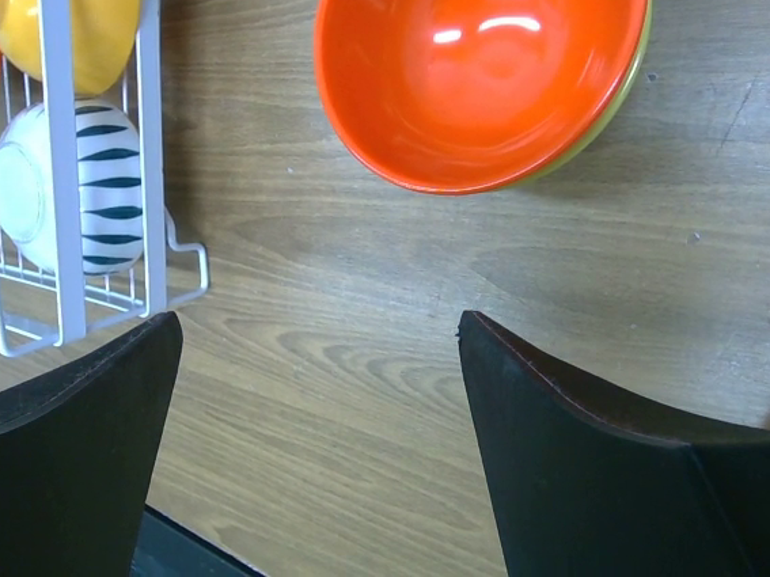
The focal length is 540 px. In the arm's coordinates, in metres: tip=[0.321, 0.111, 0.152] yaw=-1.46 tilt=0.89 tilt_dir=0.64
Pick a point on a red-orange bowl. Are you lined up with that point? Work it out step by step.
Red-orange bowl: at (475, 46)
Where the gripper would land if lowered straight down: (475, 260)
Gap right in the image: about 0.017 m
Gap up in the image: about 0.089 m
Image right, in the arm's axes = (cos(yaw), sin(yaw)) = (cos(-1.46), sin(-1.46)) = (0.111, -0.994)
Image up, in the arm's axes = (-sin(yaw), cos(yaw)) = (0.994, 0.111)
Move = gap right * image right + gap up * image up = 0.017 * (0.111, -0.994) + 0.089 * (0.994, 0.111) = (0.090, -0.007) m
Goal = tip + move = (0.321, 0.111) + (0.090, -0.007) = (0.411, 0.104) m
Length of the move = sqrt(0.090^2 + (-0.007)^2) = 0.090 m
Lined up (within 0.02 m)? 0.090 >= 0.02, so no
